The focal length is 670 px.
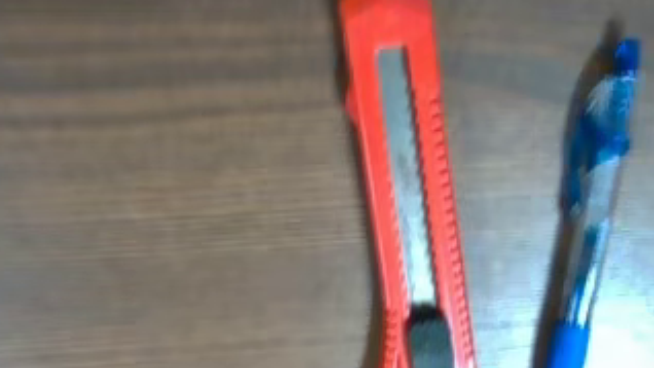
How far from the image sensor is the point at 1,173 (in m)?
0.195

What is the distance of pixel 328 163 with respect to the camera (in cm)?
19.6

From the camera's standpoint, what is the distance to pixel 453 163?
0.197 metres

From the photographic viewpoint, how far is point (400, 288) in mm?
198

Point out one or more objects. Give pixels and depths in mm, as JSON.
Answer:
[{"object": "cutter", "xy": [404, 216], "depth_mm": 192}, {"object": "blue pen", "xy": [585, 247], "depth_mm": 197}]

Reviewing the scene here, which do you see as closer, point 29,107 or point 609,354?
point 29,107

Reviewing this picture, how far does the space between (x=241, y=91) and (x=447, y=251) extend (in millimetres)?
75

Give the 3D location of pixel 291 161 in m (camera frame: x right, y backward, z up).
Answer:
(-0.010, -0.196, 0.006)

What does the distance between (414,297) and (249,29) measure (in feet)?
0.296

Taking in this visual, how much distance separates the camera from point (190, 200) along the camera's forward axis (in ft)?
0.651

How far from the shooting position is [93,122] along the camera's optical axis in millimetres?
192

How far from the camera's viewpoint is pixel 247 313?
8.19 inches

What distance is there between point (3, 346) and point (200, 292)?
0.200 ft

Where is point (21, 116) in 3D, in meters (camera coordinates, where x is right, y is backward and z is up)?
(-0.082, -0.191, 0.018)

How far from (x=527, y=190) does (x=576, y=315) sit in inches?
1.69

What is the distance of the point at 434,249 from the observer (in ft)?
0.637
